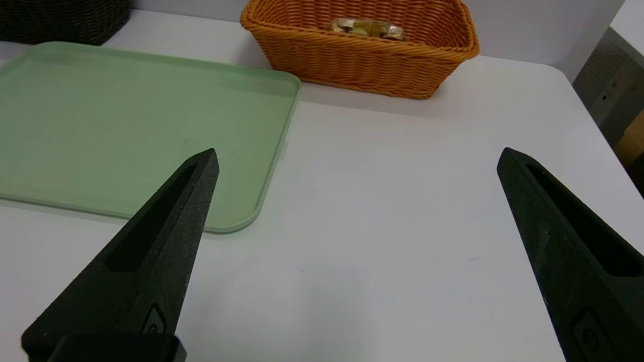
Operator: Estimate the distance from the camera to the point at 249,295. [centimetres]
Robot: Looking through the camera, the point at 249,295 is about 29cm away.
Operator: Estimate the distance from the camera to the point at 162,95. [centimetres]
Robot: Looking through the camera, the point at 162,95 is about 46cm away.
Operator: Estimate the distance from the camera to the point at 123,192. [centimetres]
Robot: Looking through the camera, the point at 123,192 is about 35cm away.
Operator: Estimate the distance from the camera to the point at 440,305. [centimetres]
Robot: Looking through the camera, the point at 440,305 is about 29cm away.
